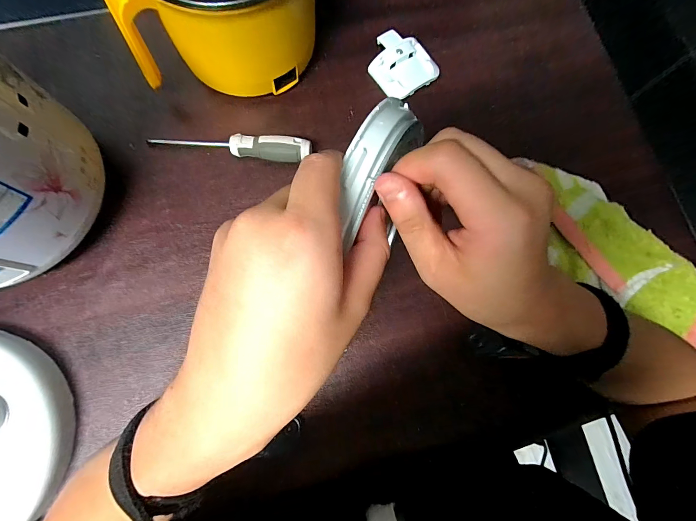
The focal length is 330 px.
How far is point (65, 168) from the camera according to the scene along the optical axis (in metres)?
0.282

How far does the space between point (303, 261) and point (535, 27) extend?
53.5cm

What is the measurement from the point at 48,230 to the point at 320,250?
0.303 meters

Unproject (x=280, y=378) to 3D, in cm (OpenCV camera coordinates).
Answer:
(-2.6, 4.5, 12.5)

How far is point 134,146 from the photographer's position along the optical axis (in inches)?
14.66

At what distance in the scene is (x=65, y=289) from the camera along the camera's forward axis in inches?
13.17

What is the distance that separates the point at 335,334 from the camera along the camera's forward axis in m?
0.134

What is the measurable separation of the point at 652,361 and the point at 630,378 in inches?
0.84

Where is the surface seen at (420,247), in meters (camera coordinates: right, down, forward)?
(0.035, -0.006, 0.159)

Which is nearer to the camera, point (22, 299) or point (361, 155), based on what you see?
point (361, 155)

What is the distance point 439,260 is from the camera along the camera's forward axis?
6.25 inches

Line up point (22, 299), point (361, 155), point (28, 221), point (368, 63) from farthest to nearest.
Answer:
point (368, 63)
point (22, 299)
point (28, 221)
point (361, 155)

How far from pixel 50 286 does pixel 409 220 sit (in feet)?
1.251

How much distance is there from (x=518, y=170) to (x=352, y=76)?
1.083 feet

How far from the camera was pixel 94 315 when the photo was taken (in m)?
0.330

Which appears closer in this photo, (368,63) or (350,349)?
(350,349)

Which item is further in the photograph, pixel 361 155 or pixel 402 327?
pixel 402 327

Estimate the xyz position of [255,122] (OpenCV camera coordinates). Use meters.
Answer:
(-0.110, -0.165, 0.391)

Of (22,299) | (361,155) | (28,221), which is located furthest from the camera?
(22,299)

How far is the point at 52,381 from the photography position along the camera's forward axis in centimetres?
30.4

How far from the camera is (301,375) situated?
0.417 ft

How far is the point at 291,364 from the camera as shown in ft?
0.408
